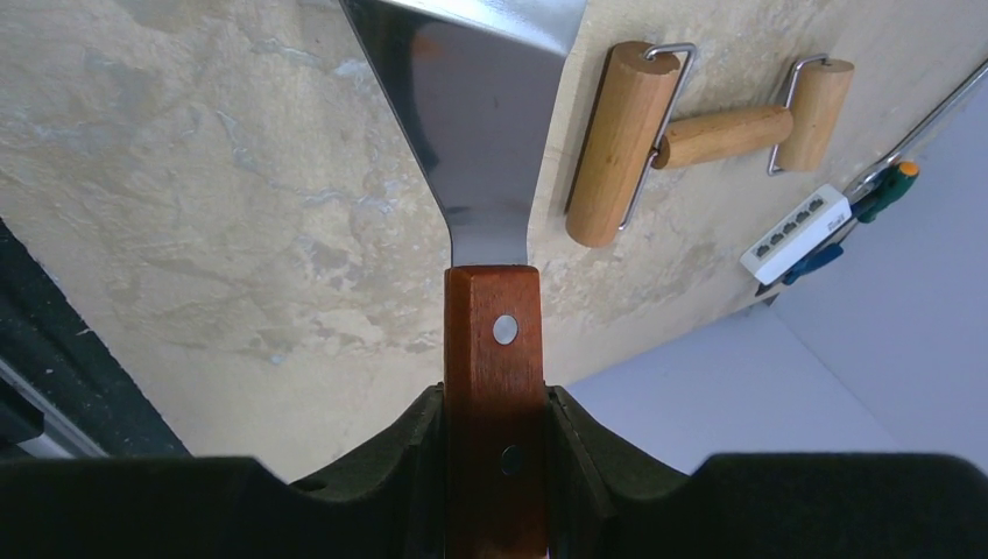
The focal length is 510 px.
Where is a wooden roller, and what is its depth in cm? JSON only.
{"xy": [640, 80], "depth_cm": 20.9}
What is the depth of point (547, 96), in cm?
12.4
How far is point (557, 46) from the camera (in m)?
0.12
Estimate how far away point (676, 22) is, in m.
0.23
